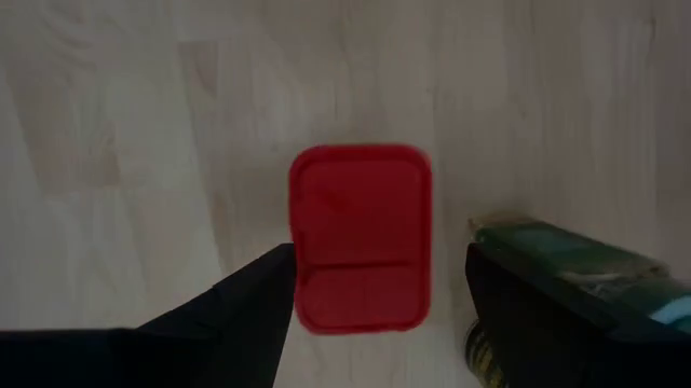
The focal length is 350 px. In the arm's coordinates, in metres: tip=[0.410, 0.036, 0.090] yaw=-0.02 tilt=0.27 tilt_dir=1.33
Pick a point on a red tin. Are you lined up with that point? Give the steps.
Red tin: at (362, 237)
Going straight down, the gripper lands at: (379, 248)
Gap right in the image ~ -0.005 m
Gap up in the image ~ 0.004 m
Image right, in the arm's axes = (cos(yaw), sin(yaw)) = (cos(-0.02), sin(-0.02)) = (1.000, -0.020)
Image up, in the arm's axes = (-sin(yaw), cos(yaw)) = (0.020, 1.000)
Move = gap right * image right + gap up * image up = -0.005 * (1.000, -0.020) + 0.004 * (0.020, 1.000) = (-0.005, 0.004) m
Goal = tip + move = (0.410, 0.036) + (-0.005, 0.004) = (0.405, 0.040) m
Distance to move = sqrt((-0.005)**2 + 0.004**2) = 0.006 m
Lined up (within 0.02 m)? 0.006 < 0.02, so yes
